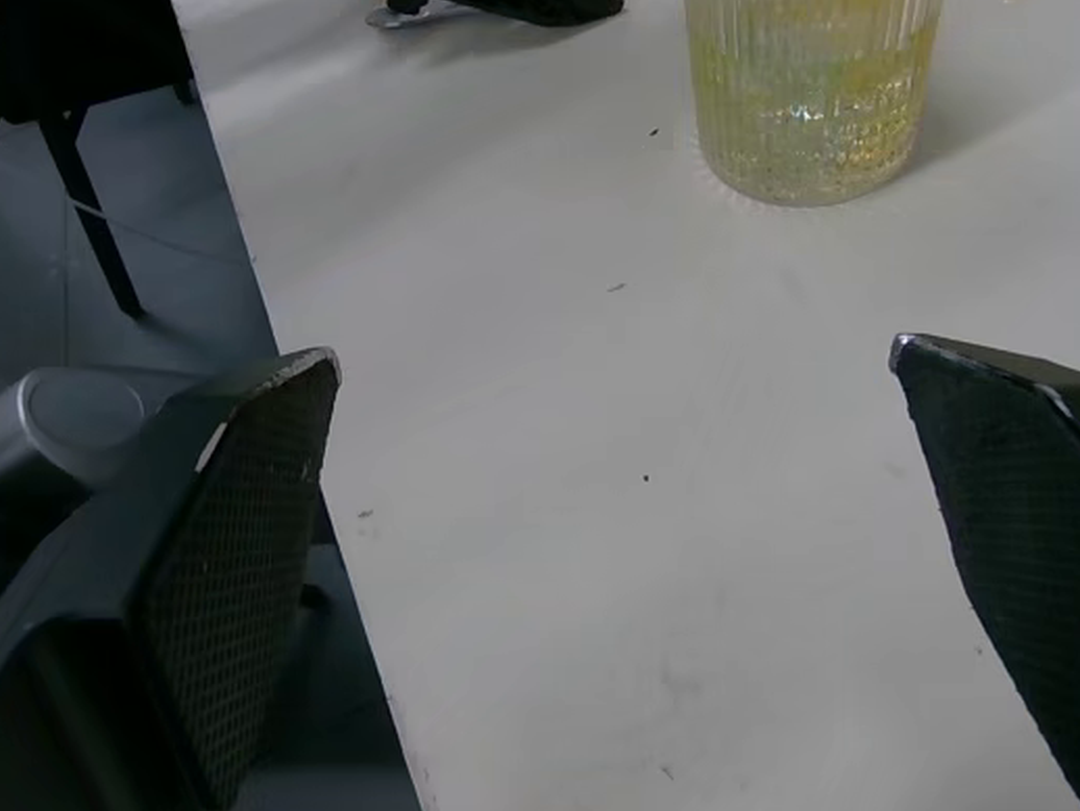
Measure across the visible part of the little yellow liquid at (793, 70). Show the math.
Physical size ≈ 6.2 cm
Endpoints: (693, 70), (926, 70)
Size in the image = 926 − 693 = 233 px
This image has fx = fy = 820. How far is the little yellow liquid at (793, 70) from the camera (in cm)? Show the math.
Distance = focal length × physical size ÷ size in the image = 820 × 6.2 ÷ 233 = 21.8 cm
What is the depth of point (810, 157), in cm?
23.3
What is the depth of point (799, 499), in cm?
19.4
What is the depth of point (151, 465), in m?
0.07
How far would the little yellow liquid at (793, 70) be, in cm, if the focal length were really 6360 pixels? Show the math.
Distance = focal length × physical size ÷ size in the image = 6360 × 6.2 ÷ 233 = 169.2 cm
